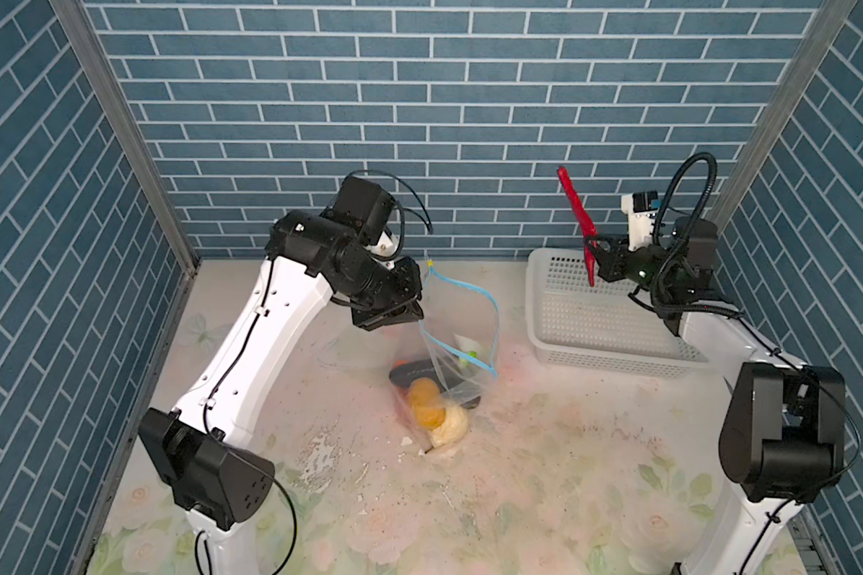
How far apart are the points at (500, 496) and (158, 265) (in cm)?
85.8
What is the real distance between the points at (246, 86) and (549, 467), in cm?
85.6
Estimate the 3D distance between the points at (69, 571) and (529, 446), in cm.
78.4
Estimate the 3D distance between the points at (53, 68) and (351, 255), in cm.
64.0
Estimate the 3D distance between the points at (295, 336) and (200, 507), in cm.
18.9
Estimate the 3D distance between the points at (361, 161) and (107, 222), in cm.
47.7
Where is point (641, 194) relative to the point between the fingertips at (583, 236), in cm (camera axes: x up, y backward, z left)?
5.0, 12.0, -5.4
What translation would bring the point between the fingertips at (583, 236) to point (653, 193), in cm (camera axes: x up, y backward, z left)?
5.2, 11.5, -7.4
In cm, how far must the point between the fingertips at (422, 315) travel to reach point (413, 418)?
19.7
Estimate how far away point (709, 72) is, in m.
0.93
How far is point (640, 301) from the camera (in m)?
0.83
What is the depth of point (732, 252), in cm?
114.8
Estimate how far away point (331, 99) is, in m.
0.96
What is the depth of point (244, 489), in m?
0.49
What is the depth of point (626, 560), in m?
0.83
